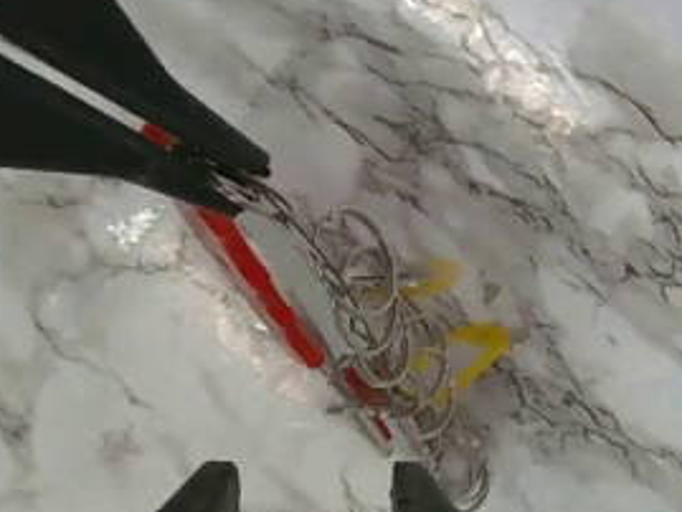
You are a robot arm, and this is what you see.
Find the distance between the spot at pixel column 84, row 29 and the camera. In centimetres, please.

15.8

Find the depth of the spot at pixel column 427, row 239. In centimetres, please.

32.1

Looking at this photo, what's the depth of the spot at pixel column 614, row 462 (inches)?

12.0

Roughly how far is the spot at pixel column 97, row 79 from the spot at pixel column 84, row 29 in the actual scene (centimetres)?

0.9

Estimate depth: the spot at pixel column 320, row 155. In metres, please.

0.330

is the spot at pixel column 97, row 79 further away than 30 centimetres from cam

no

